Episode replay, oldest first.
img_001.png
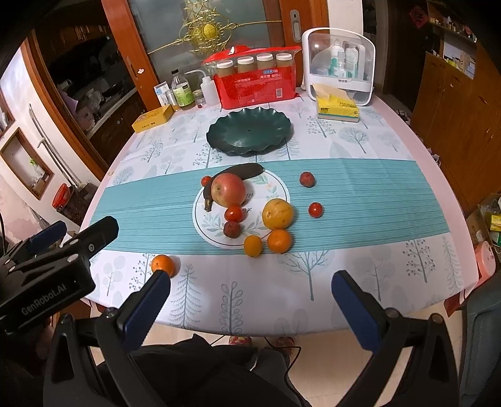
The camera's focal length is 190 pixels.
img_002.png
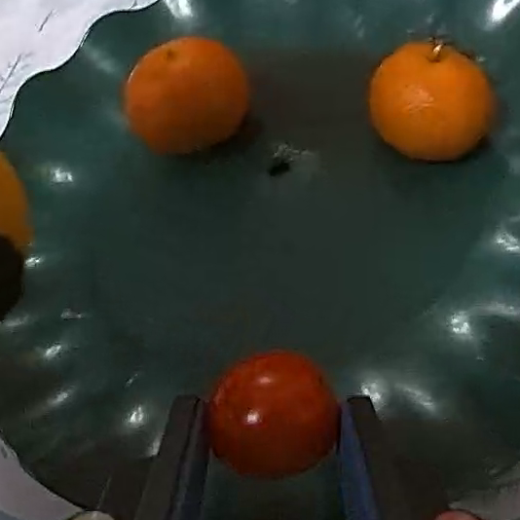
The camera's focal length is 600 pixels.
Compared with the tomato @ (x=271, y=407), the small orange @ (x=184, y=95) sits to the left in the photo.
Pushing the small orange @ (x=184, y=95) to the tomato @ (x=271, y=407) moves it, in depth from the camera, closer
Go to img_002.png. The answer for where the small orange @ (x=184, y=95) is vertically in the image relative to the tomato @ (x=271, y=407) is up.
